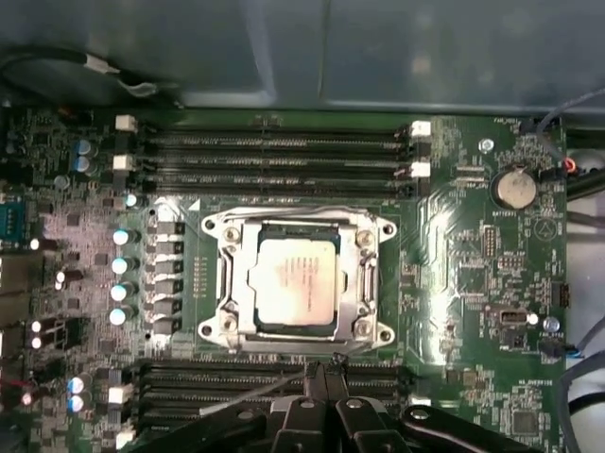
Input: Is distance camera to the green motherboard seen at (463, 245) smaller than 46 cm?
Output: yes
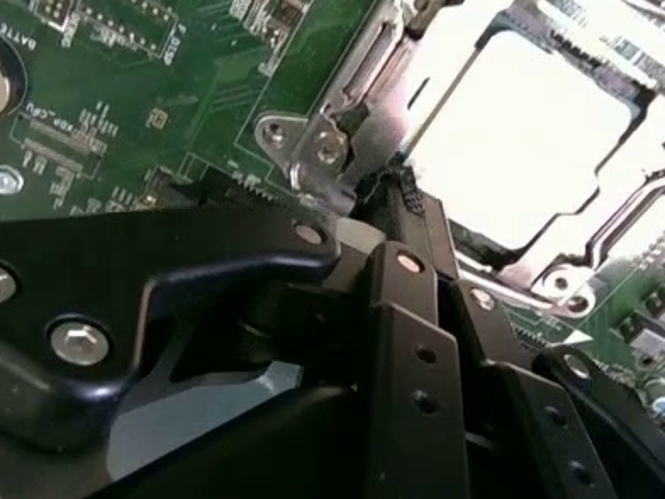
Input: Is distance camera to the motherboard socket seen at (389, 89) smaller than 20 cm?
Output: yes
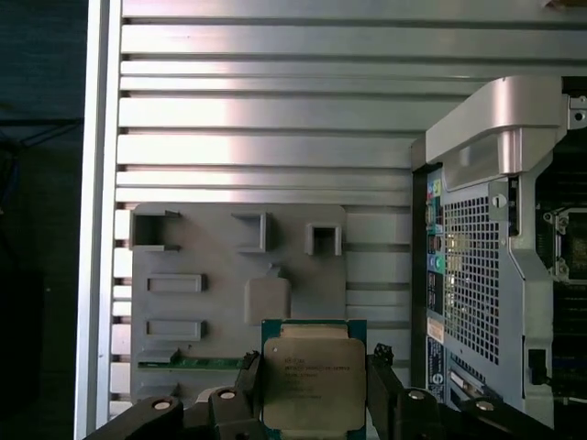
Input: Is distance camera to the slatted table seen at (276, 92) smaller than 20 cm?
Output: no
